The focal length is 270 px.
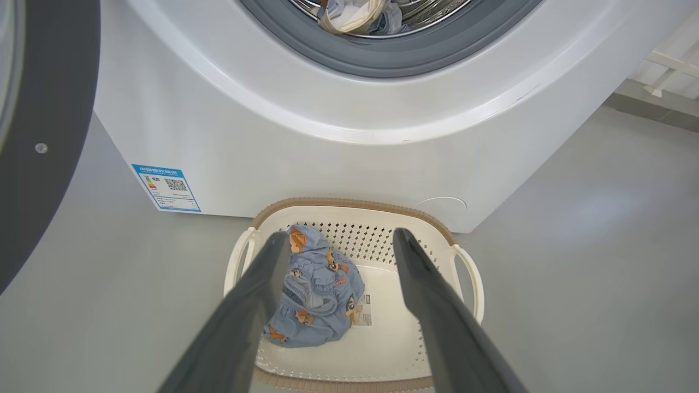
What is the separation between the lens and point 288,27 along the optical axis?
9.59 inches

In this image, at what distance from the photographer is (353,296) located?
1.322 ft

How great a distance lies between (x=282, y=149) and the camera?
333mm

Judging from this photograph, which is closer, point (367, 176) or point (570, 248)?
point (367, 176)

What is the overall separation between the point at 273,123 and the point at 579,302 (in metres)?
0.626

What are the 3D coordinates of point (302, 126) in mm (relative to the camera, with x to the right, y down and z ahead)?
(-52, -72, 313)

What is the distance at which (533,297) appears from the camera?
0.482 meters

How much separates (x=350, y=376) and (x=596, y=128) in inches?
44.53

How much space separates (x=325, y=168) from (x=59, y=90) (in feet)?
0.843

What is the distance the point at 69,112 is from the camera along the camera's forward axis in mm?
173

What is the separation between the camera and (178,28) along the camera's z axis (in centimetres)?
22.6

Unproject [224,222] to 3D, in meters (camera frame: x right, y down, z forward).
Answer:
(-0.217, 0.061, 0.474)

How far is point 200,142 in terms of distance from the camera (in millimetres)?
318

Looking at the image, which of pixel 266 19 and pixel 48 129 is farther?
pixel 266 19

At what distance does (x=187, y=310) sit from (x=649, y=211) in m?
1.092

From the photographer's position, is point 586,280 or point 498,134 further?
point 586,280

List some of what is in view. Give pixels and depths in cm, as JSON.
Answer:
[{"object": "blue garment", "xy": [319, 294], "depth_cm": 37.9}, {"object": "basket", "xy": [350, 203], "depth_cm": 38.1}]

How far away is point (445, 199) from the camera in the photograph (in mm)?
428
